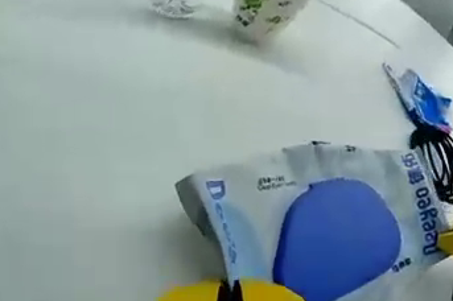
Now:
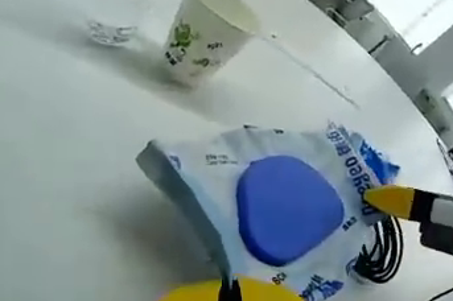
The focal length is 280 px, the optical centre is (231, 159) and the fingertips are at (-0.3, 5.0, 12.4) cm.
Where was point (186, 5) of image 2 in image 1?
out of view
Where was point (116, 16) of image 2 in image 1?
out of view
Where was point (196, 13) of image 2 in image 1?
out of view
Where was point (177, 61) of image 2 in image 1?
[249, 22]
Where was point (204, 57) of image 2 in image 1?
[275, 15]
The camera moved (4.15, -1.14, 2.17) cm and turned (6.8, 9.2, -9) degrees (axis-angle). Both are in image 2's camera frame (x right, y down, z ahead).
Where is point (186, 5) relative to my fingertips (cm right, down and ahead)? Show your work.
In image 1: out of view, so can't triangulate
Depth by eye ~ 19.7 cm
Right of the camera ~ -3.5 cm
Down from the camera ~ -12.2 cm
Offset = (right, down, depth) - fingertips = (-3.5, -12.2, 19.7) - (-0.3, 5.0, 12.4) = (-3.2, -17.2, 7.3) cm
If I closed now, would that point be between the fingertips? no
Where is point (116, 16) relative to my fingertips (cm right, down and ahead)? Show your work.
In image 1: out of view, so can't triangulate
Depth by eye ~ 19.7 cm
Right of the camera ~ -9.5 cm
Down from the camera ~ -11.9 cm
Offset = (right, down, depth) - fingertips = (-9.5, -11.9, 19.7) - (-0.3, 5.0, 12.4) = (-9.2, -16.9, 7.3) cm
If I closed now, would that point be between the fingertips? no
